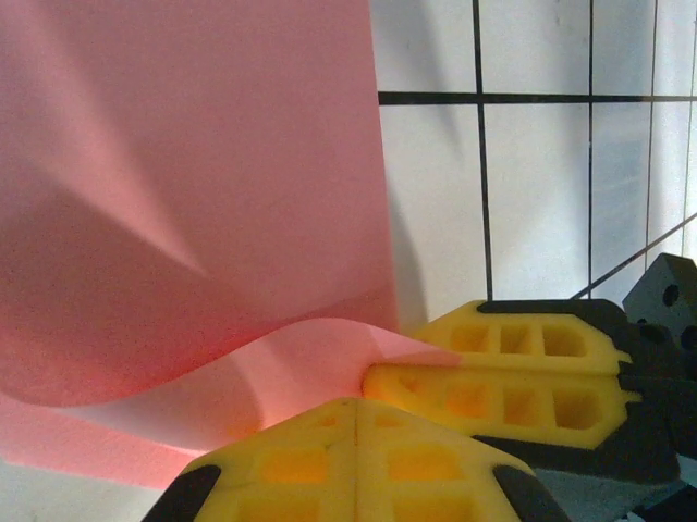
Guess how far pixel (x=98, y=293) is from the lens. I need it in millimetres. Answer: 81 mm.
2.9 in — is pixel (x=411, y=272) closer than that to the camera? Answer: No.
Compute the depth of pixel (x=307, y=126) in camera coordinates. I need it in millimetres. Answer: 107 mm.
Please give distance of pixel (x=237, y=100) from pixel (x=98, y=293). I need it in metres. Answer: 0.049 m.
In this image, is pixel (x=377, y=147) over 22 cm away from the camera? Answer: No.
